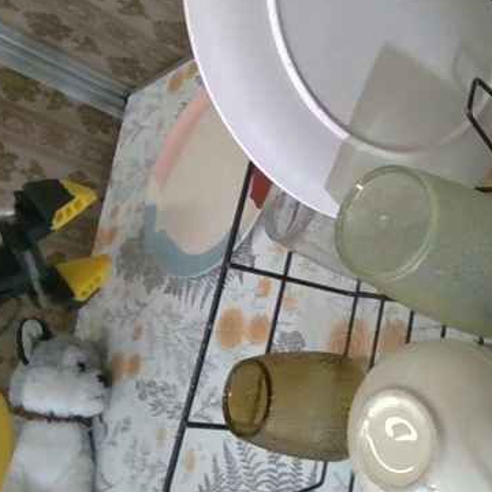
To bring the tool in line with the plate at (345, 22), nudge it right.
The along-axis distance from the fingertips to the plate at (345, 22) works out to 23 cm.
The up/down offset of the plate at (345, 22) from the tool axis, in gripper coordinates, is 4 cm up.
